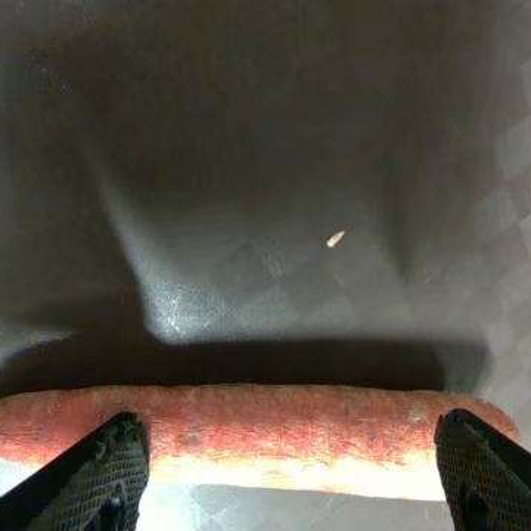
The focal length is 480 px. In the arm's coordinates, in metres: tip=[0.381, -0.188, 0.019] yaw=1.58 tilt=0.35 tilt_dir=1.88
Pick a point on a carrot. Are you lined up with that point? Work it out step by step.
Carrot: pixel (303, 437)
Where the gripper would land: (271, 410)
Error right in the picture ≈ 0.006 m
Error up in the picture ≈ -0.006 m
Picture right, in the arm's axes = (cos(yaw), sin(yaw)) = (cos(1.58), sin(1.58)) = (-0.009, 1.000)
Picture up, in the arm's axes = (-sin(yaw), cos(yaw)) = (-1.000, -0.009)
Move = error right × picture right + error up × picture up = 0.006 × (-0.009, 1.000) + (-0.006) × (-1.000, -0.009) = (0.006, 0.006) m
Goal = tip + move = (0.381, -0.188) + (0.006, 0.006) = (0.387, -0.182) m
Length of the move = √(0.006² + 0.006²) = 0.008 m
Lined up (within 0.02 m)? 0.008 < 0.02, so yes
